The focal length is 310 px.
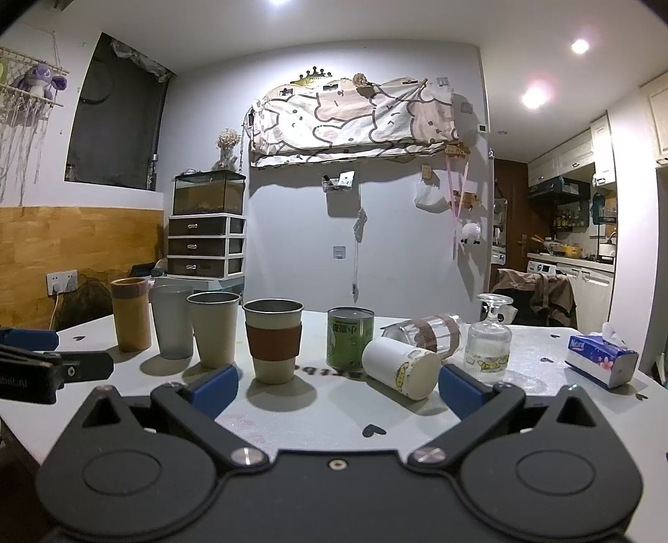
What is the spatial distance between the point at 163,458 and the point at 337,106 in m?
1.460

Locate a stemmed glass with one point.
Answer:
(489, 338)

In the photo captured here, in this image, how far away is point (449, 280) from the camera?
1.275 meters

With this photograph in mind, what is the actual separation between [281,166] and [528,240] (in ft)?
9.303

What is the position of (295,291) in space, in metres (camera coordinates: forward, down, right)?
(1.417, 0.006, -0.207)

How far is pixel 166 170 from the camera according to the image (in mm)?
1451

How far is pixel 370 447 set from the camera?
0.268 m

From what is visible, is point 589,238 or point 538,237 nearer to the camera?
point 589,238

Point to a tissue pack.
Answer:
(601, 361)

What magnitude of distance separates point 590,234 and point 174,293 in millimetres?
3189

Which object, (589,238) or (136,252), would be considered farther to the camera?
(589,238)

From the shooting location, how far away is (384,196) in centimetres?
128.0

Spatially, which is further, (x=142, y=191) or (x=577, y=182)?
(x=577, y=182)

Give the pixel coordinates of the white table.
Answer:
(326, 422)

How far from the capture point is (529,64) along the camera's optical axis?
1.093 meters

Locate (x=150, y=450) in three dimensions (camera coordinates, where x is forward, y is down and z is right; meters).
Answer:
(0.050, 0.034, -0.040)

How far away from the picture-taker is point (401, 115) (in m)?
1.178

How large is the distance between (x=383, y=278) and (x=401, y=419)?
1.040m

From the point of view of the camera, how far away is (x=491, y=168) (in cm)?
117.9

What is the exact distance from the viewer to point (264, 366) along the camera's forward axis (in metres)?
0.386
